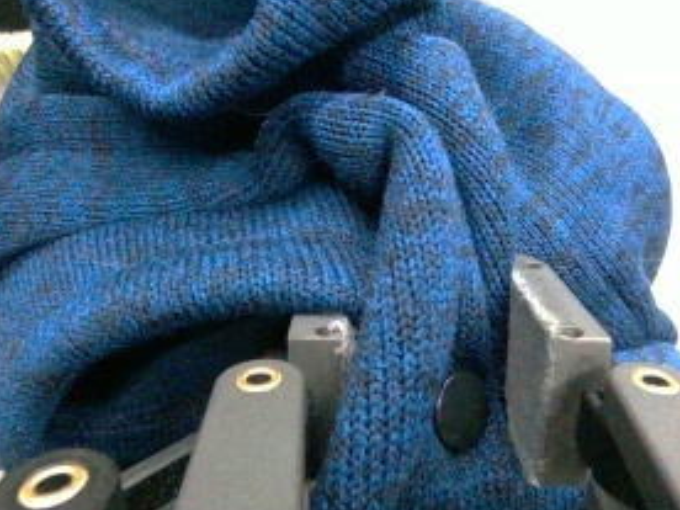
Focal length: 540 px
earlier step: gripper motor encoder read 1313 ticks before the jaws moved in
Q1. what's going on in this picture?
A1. a gripper's two metal jaws are positioned around a fold of a crumpled blue knit garment with a dark button on it.

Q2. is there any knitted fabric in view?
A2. yes, there is

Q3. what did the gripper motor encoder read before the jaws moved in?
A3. 1313 ticks

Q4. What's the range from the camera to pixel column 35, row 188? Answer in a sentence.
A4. The scene depth at pixel column 35, row 188 is 0.095 meters.

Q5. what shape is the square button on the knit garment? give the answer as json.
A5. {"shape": "round", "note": "the button isn't square"}

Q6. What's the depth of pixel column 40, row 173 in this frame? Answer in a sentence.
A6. By my estimate, pixel column 40, row 173 is 0.097 meters from the camera.

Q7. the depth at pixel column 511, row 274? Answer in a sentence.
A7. In camera coordinates, pixel column 511, row 274 has a depth of 0.089 meters.

